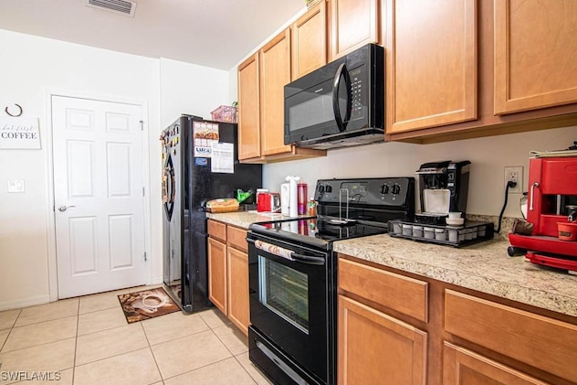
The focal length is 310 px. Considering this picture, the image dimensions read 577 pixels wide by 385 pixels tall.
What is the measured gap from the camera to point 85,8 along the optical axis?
239 cm

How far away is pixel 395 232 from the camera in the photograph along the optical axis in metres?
1.35

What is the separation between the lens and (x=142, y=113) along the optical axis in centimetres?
339

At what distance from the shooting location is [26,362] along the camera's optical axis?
1.98 m

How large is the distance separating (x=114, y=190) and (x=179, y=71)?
1.49m

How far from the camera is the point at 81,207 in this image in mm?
3120

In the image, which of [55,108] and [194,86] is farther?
[194,86]

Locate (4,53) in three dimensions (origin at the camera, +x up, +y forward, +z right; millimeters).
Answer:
(1250, 2770, -2562)

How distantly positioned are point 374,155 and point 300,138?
0.47 m

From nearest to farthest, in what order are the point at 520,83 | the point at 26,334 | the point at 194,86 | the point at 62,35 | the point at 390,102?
1. the point at 520,83
2. the point at 390,102
3. the point at 26,334
4. the point at 62,35
5. the point at 194,86

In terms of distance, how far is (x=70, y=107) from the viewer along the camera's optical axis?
305 cm

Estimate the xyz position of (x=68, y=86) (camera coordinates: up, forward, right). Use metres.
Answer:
(1.05, 3.03, -2.17)

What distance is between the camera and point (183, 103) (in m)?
3.52

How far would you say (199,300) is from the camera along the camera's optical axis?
8.82 ft

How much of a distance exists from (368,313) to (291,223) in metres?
0.83

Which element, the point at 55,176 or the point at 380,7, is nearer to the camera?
the point at 380,7

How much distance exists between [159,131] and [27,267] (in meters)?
1.80

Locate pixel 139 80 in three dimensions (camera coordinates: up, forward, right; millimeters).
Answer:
(1221, 3365, -1635)

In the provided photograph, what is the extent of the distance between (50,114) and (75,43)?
748 millimetres

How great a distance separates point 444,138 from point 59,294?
3632mm

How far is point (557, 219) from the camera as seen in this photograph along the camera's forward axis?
913mm

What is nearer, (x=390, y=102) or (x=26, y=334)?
(x=390, y=102)

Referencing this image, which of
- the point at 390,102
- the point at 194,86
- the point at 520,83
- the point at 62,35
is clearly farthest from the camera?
the point at 194,86
